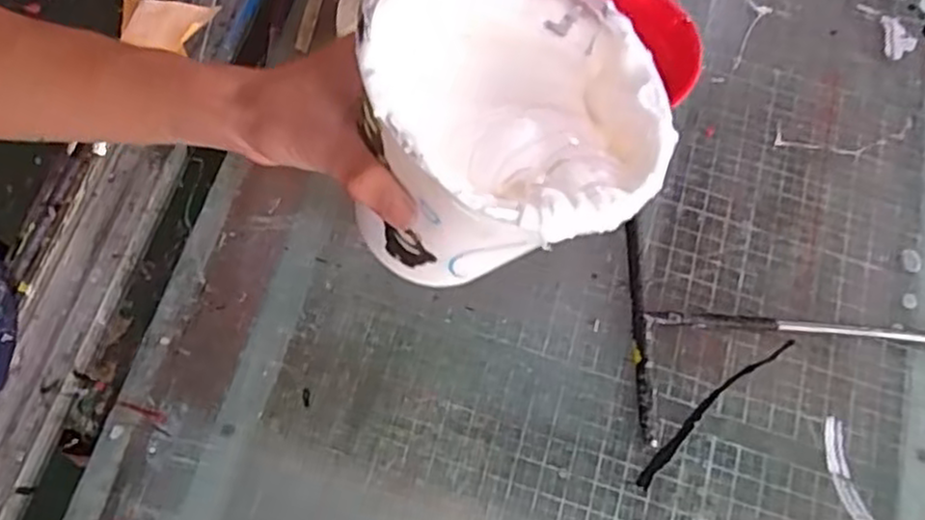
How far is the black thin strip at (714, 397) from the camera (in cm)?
57.4
